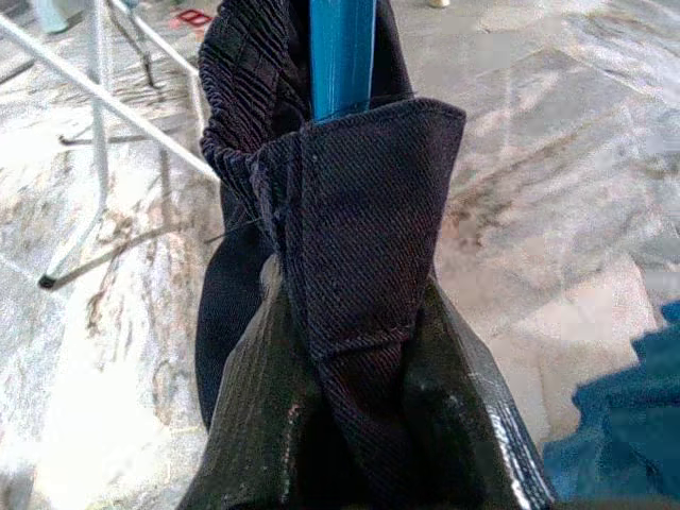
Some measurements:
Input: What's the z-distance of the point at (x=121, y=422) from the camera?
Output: around 752 mm
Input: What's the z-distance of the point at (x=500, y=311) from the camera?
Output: around 818 mm
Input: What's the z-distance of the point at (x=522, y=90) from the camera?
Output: around 1182 mm
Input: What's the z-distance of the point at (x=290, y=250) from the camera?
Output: around 61 mm
